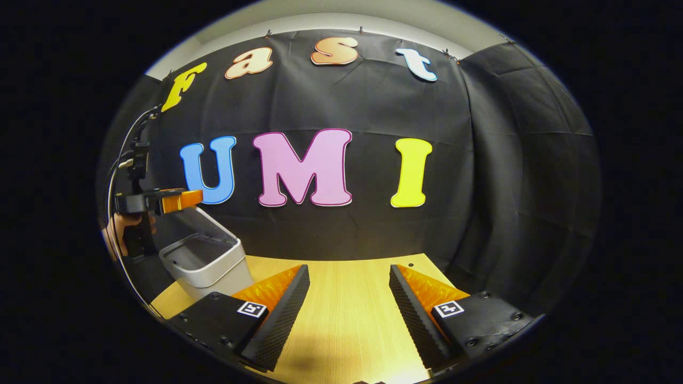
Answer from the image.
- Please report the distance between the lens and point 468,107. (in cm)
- Somewhere near 54 centimeters.
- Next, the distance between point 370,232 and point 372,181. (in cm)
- approx 23 centimeters
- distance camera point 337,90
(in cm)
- About 49 centimeters.
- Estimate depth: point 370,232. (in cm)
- Around 65 centimeters.
